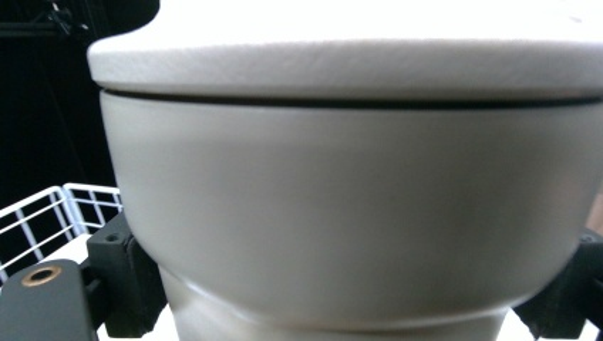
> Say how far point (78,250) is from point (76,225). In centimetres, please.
It's about 2.6 centimeters.
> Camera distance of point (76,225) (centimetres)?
28.4 centimeters.
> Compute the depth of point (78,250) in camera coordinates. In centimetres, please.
Around 27.2 centimeters.
